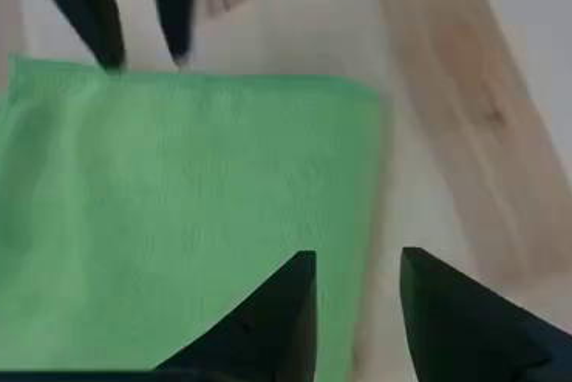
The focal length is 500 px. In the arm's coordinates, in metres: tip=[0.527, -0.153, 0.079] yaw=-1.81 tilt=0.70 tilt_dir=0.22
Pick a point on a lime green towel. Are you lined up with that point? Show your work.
Lime green towel: at (155, 180)
Where the gripper would land, going straight down: (415, 291)
Gap right in the picture: about -0.117 m
Gap up in the picture: about 0.054 m
Picture right, in the arm's axes = (cos(yaw), sin(yaw)) = (cos(-1.81), sin(-1.81)) = (-0.237, -0.972)
Picture up, in the arm's axes = (-sin(yaw), cos(yaw)) = (0.972, -0.237)
Move = gap right * picture right + gap up * picture up = -0.117 * (-0.237, -0.972) + 0.054 * (0.972, -0.237) = (0.080, 0.101) m
New position = tip + move = (0.527, -0.153) + (0.080, 0.101) = (0.607, -0.052) m
Distance to move = sqrt(0.080^2 + 0.101^2) = 0.129 m
Lined up (within 0.02 m)? 0.129 >= 0.02, so no
